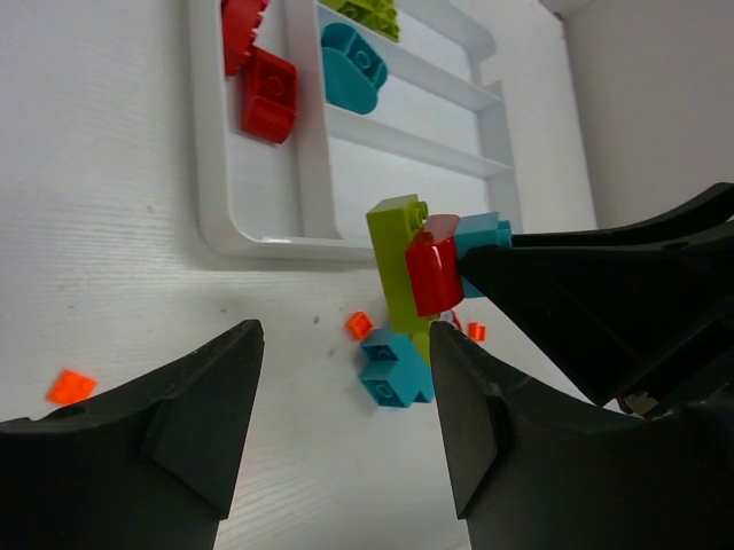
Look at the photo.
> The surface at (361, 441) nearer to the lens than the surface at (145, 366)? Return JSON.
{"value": false}
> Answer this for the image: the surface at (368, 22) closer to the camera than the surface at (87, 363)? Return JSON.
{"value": false}
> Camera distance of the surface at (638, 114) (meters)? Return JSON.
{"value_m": 0.71}
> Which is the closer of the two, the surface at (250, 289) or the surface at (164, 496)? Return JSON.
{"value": "surface at (164, 496)"}
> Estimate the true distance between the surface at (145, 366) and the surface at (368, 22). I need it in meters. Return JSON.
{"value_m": 0.33}
